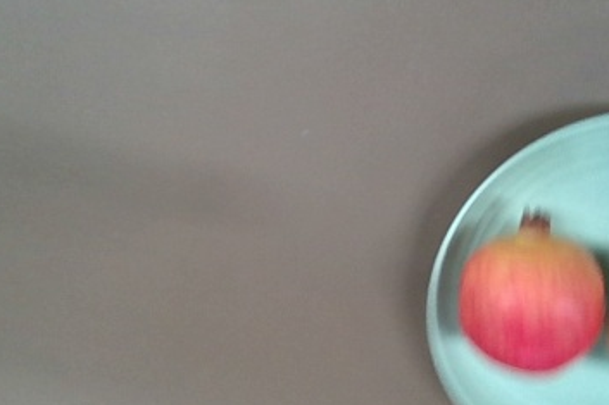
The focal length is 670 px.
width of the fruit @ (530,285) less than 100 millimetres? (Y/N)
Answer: Y.
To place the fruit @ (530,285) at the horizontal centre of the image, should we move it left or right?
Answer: Left.
